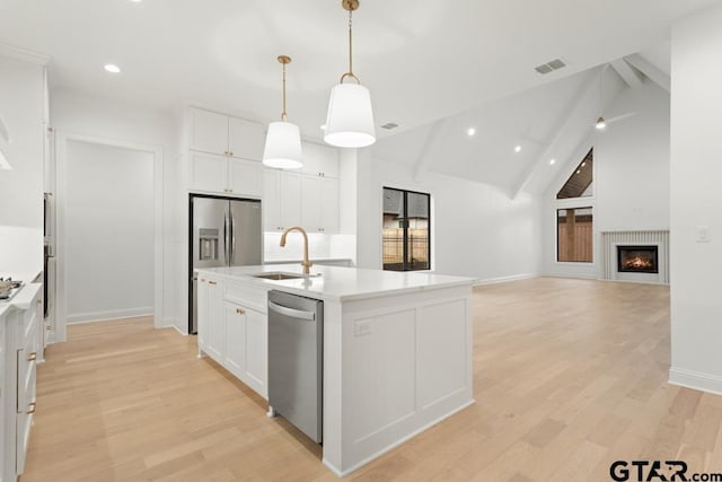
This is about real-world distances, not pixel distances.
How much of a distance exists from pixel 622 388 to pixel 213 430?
9.44ft

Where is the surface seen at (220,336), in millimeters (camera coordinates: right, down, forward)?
(-1175, 803, 2957)

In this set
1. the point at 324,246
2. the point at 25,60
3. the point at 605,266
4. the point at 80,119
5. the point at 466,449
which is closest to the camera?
the point at 466,449

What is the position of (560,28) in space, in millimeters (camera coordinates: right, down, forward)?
(1606, -1711, 2850)

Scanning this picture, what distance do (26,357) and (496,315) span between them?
509 cm

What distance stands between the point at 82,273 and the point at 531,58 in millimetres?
6308

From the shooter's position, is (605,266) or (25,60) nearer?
(25,60)

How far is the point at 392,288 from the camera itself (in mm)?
1894

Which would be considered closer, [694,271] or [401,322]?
[401,322]

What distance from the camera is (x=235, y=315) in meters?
2.71

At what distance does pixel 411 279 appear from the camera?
90.4 inches

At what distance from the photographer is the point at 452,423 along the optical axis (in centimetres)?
215

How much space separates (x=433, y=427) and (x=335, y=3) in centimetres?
293

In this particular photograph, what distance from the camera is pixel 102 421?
2.23 metres

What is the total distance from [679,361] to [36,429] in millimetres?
4412

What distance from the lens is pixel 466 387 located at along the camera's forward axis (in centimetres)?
239

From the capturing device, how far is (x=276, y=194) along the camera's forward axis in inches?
207

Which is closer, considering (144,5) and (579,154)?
(144,5)

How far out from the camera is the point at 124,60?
11.2 ft

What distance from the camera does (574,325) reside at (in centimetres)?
459

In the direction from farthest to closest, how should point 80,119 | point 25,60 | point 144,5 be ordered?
point 80,119 → point 25,60 → point 144,5

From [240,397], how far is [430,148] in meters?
5.75

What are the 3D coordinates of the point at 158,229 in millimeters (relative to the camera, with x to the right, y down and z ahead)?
(-2675, -149, 4668)
